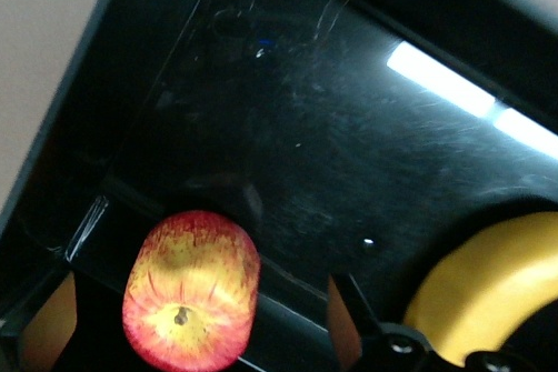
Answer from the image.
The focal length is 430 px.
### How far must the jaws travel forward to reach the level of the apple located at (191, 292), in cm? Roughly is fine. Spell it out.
Three centimetres

